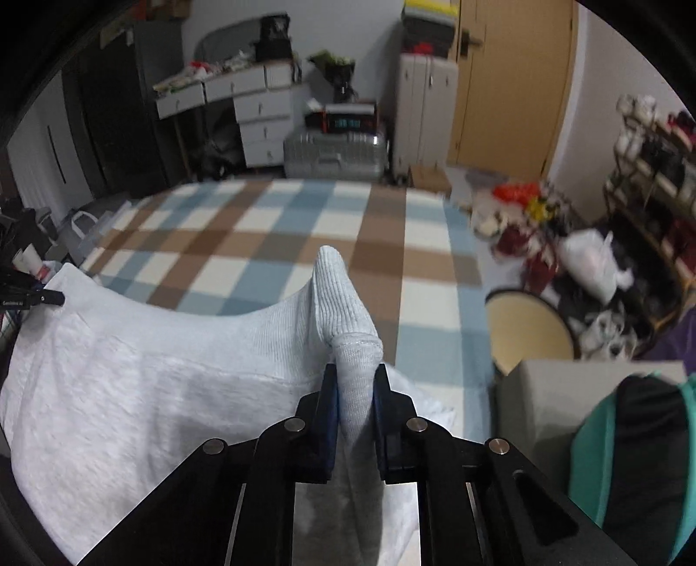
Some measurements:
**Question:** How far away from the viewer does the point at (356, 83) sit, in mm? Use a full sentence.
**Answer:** The estimated depth of the point at (356, 83) from the camera is 1244 mm.

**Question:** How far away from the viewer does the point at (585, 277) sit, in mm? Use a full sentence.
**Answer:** The estimated depth of the point at (585, 277) from the camera is 679 mm.

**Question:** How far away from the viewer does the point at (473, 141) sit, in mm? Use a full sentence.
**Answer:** The estimated depth of the point at (473, 141) from the camera is 1456 mm.

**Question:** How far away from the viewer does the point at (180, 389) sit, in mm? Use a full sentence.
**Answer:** The estimated depth of the point at (180, 389) from the camera is 163 mm.

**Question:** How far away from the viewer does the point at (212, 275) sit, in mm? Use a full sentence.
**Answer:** The estimated depth of the point at (212, 275) from the camera is 292 mm.

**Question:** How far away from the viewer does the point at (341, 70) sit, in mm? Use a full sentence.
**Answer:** The estimated depth of the point at (341, 70) from the camera is 1048 mm.

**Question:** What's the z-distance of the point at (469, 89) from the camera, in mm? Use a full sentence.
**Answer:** The camera's distance to the point at (469, 89) comes out to 1169 mm.

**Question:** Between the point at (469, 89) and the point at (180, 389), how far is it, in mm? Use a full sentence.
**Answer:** The 3D distance between the point at (180, 389) and the point at (469, 89) comes to 1907 mm.

